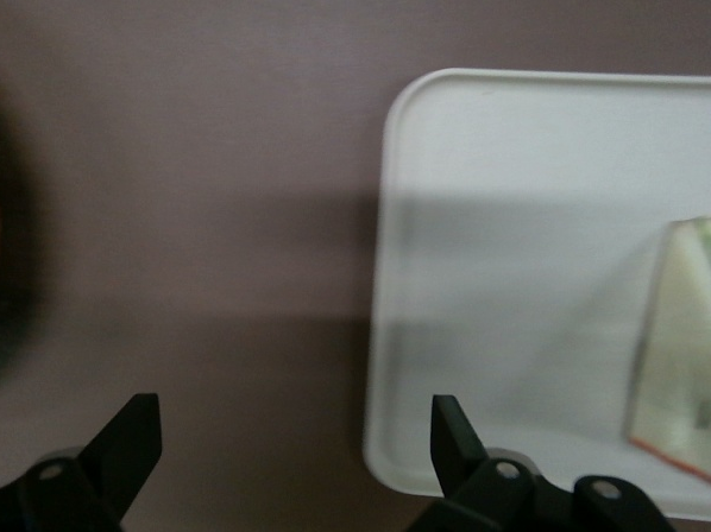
- How much farther forward along the approach axis is the tray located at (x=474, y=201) than the fingertips? (in mm)
- Roughly 111 millimeters ahead of the tips.
- Which way to the tray from the tool tip, left or right?
- For the tray, it's right.
- Please tell me if, in the camera image, the end effector must shift up or down to be aimed at the tray.
- In the picture, up.
